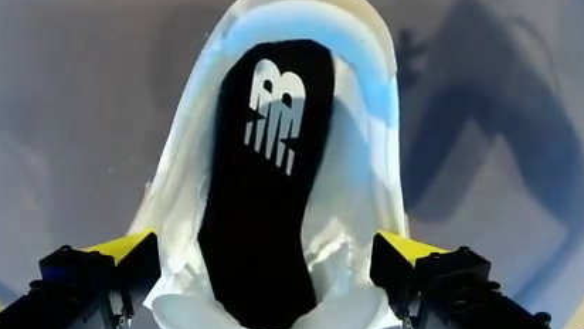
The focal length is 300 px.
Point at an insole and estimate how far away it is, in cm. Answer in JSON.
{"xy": [272, 115], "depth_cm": 15.0}
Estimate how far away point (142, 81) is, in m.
0.186
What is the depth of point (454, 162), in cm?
20.8
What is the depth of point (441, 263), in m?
0.069
